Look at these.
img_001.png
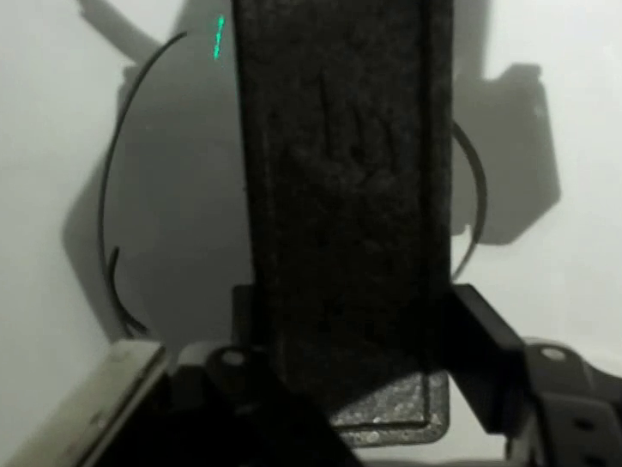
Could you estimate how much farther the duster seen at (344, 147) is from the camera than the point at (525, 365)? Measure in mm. 27 millimetres
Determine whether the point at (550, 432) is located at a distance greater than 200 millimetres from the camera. no
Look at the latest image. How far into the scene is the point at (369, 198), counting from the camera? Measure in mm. 157 millimetres
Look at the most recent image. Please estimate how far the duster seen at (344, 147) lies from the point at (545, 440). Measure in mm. 82 millimetres
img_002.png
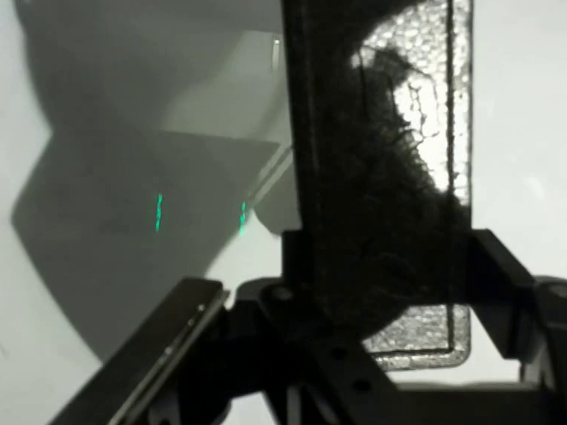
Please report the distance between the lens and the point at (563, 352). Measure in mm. 95 millimetres
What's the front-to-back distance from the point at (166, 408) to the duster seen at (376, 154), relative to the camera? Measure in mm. 55 millimetres
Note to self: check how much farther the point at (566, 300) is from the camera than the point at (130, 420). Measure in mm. 35 millimetres
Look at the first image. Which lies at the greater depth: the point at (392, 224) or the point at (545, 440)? the point at (392, 224)
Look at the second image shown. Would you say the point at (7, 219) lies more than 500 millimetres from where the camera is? no
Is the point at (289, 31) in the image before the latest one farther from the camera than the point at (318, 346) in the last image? yes
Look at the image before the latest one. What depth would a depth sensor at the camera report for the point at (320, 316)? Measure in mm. 160 millimetres
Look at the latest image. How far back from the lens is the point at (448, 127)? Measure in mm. 147 millimetres
